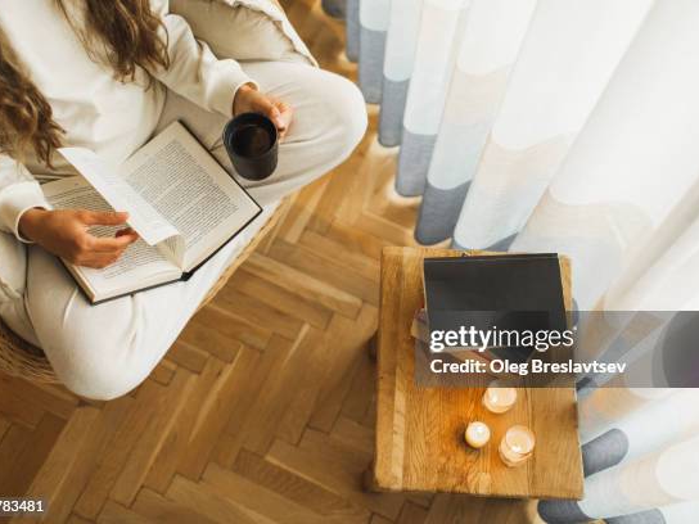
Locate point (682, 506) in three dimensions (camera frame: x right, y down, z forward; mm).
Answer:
(446, 327, 963)

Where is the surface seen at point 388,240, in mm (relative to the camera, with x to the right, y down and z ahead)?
(83, -45, 1514)

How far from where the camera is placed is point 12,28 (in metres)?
0.92

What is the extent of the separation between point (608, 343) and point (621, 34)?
1.51ft

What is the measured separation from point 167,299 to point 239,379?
0.38 meters

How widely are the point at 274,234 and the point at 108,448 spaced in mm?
531

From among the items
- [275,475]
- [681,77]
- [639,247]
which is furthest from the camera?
[275,475]

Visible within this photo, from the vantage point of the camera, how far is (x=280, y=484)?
133 centimetres

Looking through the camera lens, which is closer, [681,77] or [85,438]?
[681,77]

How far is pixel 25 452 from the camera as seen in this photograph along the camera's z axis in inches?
52.8

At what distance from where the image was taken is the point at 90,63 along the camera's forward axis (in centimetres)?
104

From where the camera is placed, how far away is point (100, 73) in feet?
3.47

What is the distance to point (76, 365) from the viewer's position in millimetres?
1008

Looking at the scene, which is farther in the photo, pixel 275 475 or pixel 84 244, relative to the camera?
pixel 275 475

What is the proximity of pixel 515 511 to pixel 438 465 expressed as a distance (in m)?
0.43

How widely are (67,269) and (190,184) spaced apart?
0.72 feet

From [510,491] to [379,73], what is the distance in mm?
906

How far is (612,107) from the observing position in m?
0.84

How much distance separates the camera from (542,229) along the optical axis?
1.13 metres

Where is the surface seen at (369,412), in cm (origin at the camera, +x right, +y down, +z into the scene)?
(4, 29, 138)

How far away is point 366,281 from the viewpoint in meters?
1.48

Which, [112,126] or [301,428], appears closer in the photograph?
[112,126]

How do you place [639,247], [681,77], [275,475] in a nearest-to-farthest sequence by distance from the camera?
[681,77] → [639,247] → [275,475]
